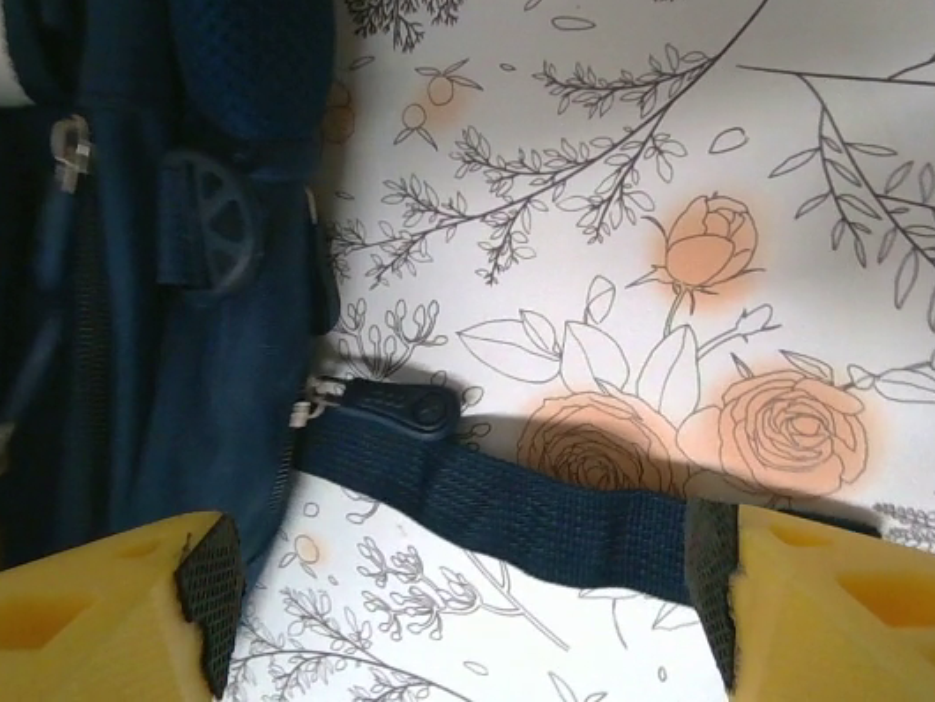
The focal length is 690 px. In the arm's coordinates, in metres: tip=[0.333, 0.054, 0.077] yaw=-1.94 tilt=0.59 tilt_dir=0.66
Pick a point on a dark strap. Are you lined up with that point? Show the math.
Dark strap: pixel (572, 535)
Spot straight below the gripper: (612, 404)
Error right in the picture ~ -0.005 m
Error up in the picture ~ -0.027 m
Picture right, in the arm's axes = (cos(yaw), sin(yaw)) = (cos(-1.94), sin(-1.94)) = (-0.361, -0.933)
Picture up, in the arm's axes = (-sin(yaw), cos(yaw)) = (0.933, -0.361)
Move = error right * picture right + error up * picture up = -0.005 * (-0.361, -0.933) + (-0.027) * (0.933, -0.361) = (-0.023, 0.014) m
Target = tip + move = (0.333, 0.054) + (-0.023, 0.014) = (0.310, 0.068) m
Length of the move = sqrt((-0.023)**2 + 0.014**2) = 0.027 m
Lined up (within 0.02 m)? 0.027 >= 0.02, so no
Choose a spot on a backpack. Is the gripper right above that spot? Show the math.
Backpack: pixel (113, 297)
Spot straight below the gripper: (612, 404)
Error right in the picture ~ -0.106 m
Error up in the picture ~ 0.022 m
Picture right, in the arm's axes = (cos(yaw), sin(yaw)) = (cos(-1.94), sin(-1.94)) = (-0.361, -0.933)
Picture up, in the arm's axes = (-sin(yaw), cos(yaw)) = (0.933, -0.361)
Move = error right * picture right + error up * picture up = -0.106 * (-0.361, -0.933) + 0.022 * (0.933, -0.361) = (0.059, 0.091) m
Target = tip + move = (0.333, 0.054) + (0.059, 0.091) = (0.392, 0.145) m
Length of the move = sqrt(0.059**2 + 0.091**2) = 0.108 m
Lined up (within 0.02 m)? 0.108 >= 0.02, so no
